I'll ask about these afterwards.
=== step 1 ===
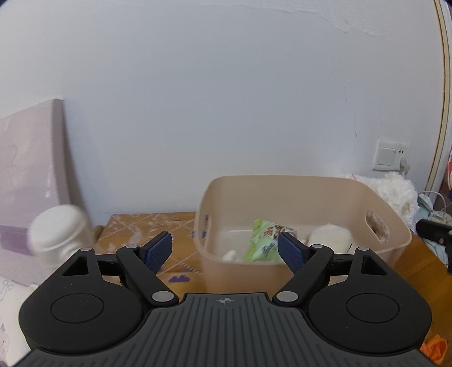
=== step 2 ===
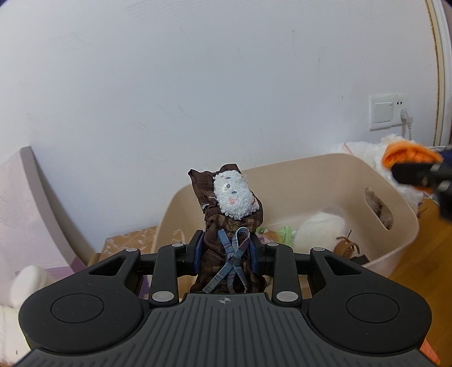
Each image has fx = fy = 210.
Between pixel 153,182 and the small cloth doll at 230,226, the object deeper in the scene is pixel 153,182.
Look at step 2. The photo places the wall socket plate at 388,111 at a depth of 15.0 inches.
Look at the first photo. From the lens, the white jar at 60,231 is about 4.9 inches away.
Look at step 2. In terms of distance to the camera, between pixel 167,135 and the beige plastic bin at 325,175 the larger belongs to pixel 167,135.
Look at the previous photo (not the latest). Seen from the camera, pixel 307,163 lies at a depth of 17.9 inches.
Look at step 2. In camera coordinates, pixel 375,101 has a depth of 14.5 inches.
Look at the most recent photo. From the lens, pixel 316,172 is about 12.2 inches away.
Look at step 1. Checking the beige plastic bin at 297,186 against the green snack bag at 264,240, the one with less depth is the green snack bag.
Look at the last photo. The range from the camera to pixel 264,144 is 15.6 inches.
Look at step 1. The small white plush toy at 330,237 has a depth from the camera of 11.8 inches.
